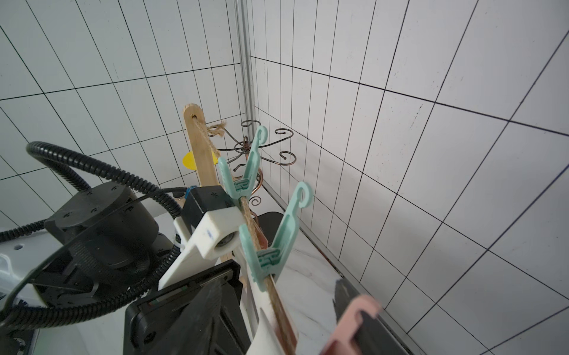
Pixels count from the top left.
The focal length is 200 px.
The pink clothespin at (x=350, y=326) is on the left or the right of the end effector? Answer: Right
